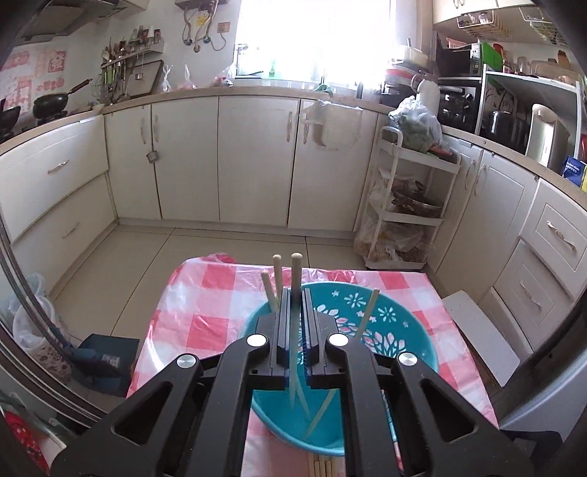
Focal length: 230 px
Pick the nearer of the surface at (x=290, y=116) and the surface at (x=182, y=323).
The surface at (x=182, y=323) sits closer.
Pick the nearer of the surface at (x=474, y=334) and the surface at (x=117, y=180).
The surface at (x=474, y=334) sits closer.
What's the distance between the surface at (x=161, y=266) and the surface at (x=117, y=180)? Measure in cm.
It's about 61.9 centimetres.
